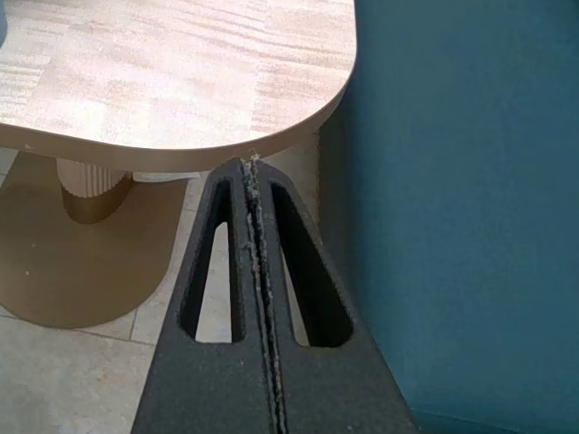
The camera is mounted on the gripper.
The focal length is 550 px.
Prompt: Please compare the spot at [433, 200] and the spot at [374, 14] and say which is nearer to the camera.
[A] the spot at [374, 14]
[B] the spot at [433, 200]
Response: B

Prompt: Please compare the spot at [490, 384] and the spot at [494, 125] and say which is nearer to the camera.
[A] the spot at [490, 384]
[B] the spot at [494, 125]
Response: A

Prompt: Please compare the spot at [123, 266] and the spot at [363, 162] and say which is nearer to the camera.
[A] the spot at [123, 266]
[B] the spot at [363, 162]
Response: B

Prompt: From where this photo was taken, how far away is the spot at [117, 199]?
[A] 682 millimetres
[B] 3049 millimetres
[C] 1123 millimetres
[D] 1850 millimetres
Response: C

